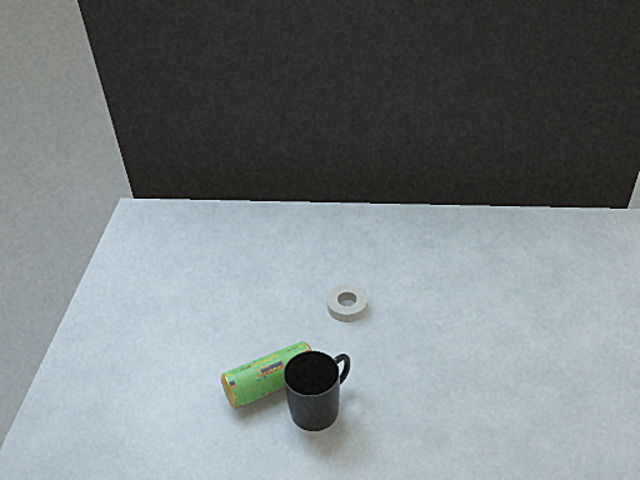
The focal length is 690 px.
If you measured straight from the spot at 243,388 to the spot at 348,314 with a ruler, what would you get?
21.8 centimetres
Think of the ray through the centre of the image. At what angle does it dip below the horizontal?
42 degrees
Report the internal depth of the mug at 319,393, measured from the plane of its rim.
8.0 centimetres
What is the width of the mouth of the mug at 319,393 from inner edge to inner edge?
7.3 centimetres
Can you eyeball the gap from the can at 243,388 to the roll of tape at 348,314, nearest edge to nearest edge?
8.8 centimetres
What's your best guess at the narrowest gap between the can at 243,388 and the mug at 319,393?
0.7 centimetres
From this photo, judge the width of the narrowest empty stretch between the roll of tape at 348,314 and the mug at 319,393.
11.6 centimetres
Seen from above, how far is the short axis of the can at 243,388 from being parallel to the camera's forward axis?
26 degrees
